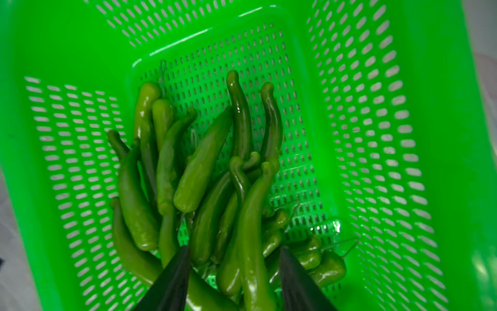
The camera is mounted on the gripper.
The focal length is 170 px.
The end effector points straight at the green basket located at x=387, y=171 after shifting 0.094 m right and 0.030 m up.
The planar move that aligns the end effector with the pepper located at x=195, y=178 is 0.034 m left and 0.013 m up.
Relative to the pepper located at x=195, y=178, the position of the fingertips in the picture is lower.
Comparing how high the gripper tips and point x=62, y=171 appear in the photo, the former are lower.
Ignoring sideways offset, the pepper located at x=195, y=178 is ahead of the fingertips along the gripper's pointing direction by 0.050 m.
